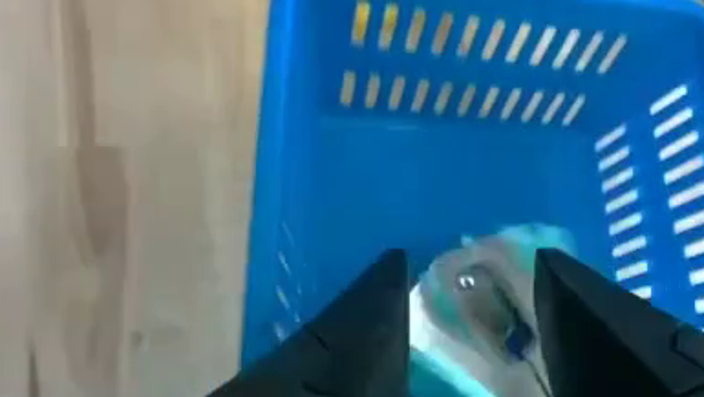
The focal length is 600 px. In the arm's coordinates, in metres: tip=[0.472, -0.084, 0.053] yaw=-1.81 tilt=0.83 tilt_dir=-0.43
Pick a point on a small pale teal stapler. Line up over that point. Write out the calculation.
Small pale teal stapler: pixel (472, 302)
Going straight down, the gripper lands at: (445, 320)
Offset right in the picture ≈ 0.007 m
Offset up in the picture ≈ 0.005 m
Picture right, in the arm's axes = (cos(yaw), sin(yaw)) = (cos(-1.81), sin(-1.81)) = (-0.237, -0.972)
Picture up, in the arm's axes = (-sin(yaw), cos(yaw)) = (0.972, -0.237)
Move = offset right × picture right + offset up × picture up = 0.007 × (-0.237, -0.972) + 0.005 × (0.972, -0.237) = (0.003, -0.008) m
New position = tip + move = (0.472, -0.084) + (0.003, -0.008) = (0.475, -0.092) m
Length of the move = √(0.003² + (-0.008)²) = 0.009 m
Lined up before the move (within 0.02 m)? 0.009 < 0.02, so yes
